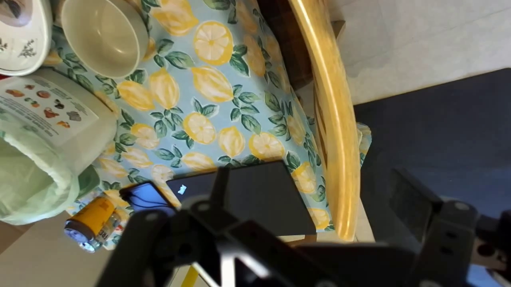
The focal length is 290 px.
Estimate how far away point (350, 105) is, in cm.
30.6
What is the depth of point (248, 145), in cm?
63.8
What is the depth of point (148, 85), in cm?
61.9
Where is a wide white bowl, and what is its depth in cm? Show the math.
Position in the image: (105, 31)
Edges: (67, 39), (148, 39)
Size in the image = 148 − 67 = 81 px
Actual size ≈ 14.7 cm
Distance = focal length × actual size ÷ size in the image = 290 × 14.7 ÷ 81 = 52.6 cm
